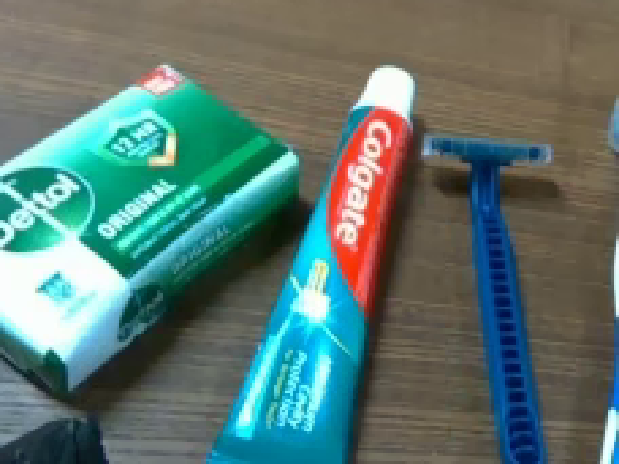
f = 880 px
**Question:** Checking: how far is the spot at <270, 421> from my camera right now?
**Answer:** 23.3 centimeters

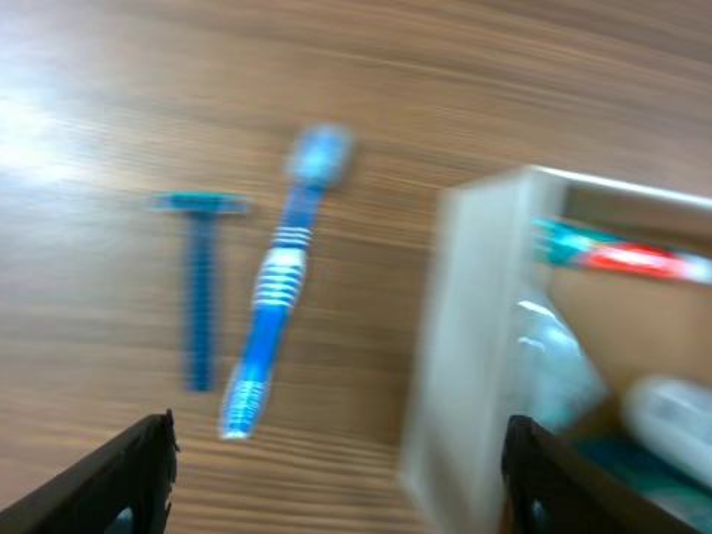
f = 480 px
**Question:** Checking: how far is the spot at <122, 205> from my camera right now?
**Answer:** 27.1 centimeters

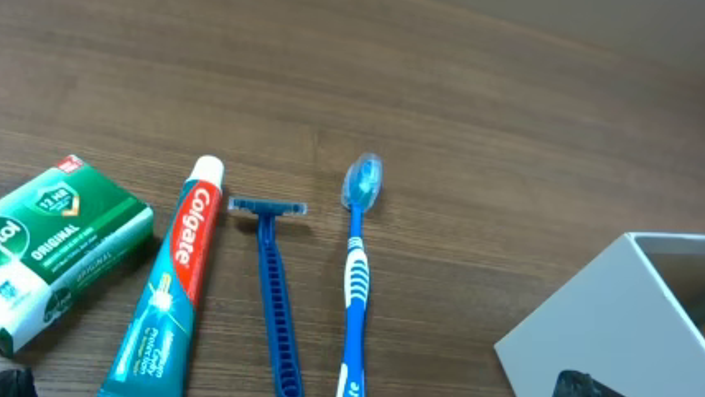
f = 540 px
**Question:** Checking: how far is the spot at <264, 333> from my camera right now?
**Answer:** 25.5 centimeters

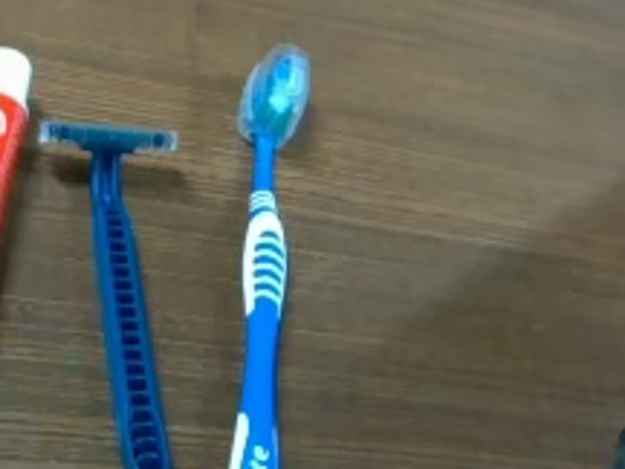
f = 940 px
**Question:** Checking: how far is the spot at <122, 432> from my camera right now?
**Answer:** 23.9 centimeters

